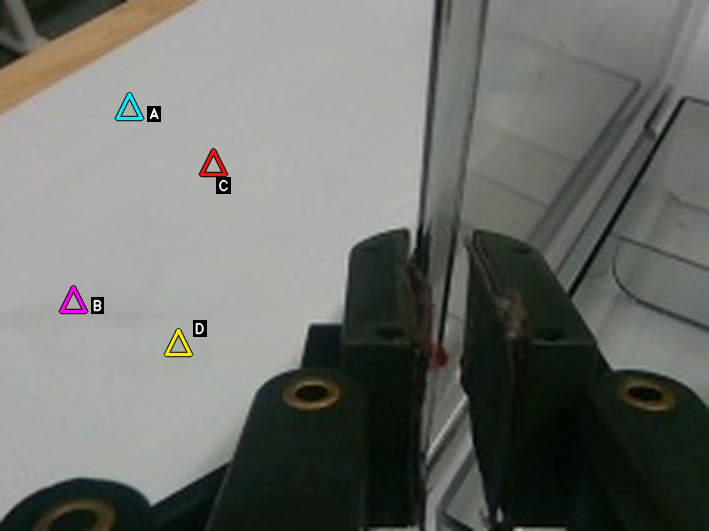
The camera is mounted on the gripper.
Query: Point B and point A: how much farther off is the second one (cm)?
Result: 9.1
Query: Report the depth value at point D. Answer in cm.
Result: 23.2
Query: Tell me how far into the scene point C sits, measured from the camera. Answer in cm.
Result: 30.2
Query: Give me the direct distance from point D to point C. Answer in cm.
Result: 10.1
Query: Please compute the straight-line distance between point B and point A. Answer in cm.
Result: 12.9
